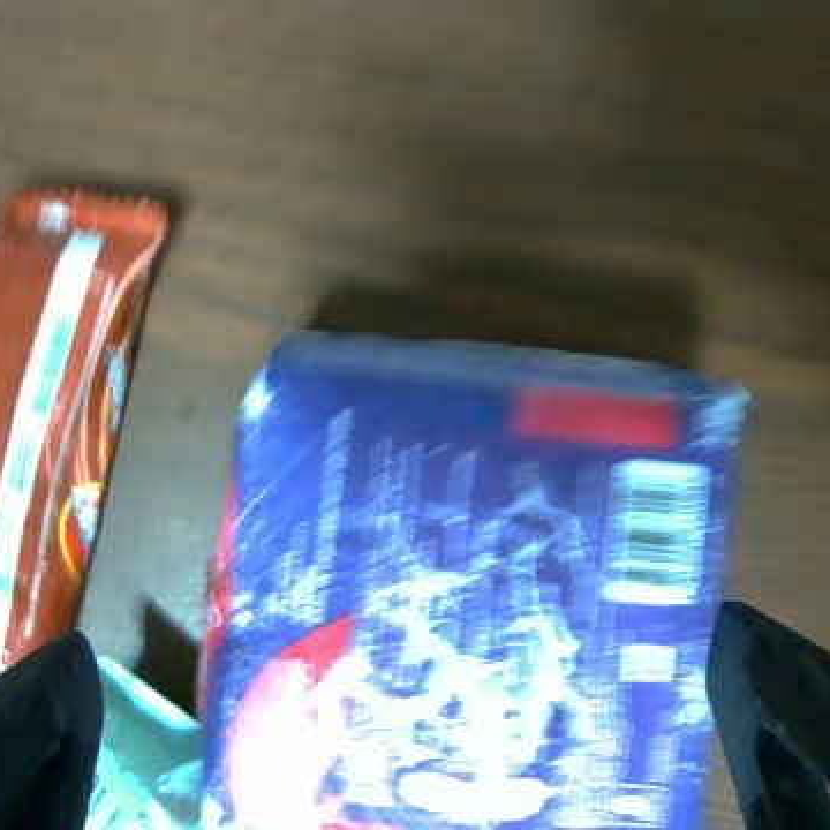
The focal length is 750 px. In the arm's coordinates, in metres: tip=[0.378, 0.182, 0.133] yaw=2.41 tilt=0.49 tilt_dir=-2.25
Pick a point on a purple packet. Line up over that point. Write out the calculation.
Purple packet: pixel (466, 579)
Where the gripper would land: (394, 587)
Offset right in the picture: about 0.016 m
Offset up in the picture: about 0.002 m
Picture right, in the arm's axes = (cos(yaw), sin(yaw)) = (cos(2.41), sin(2.41)) = (-0.744, 0.668)
Picture up, in the arm's axes = (-sin(yaw), cos(yaw)) = (-0.668, -0.744)
Move = offset right * picture right + offset up * picture up = 0.016 * (-0.744, 0.668) + 0.002 * (-0.668, -0.744) = (-0.013, 0.009) m
Goal = tip + move = (0.378, 0.182) + (-0.013, 0.009) = (0.365, 0.191) m
Distance to move = sqrt((-0.013)^2 + 0.009^2) = 0.016 m
Lined up before moving (within 0.02 m)? 0.016 < 0.02, so yes
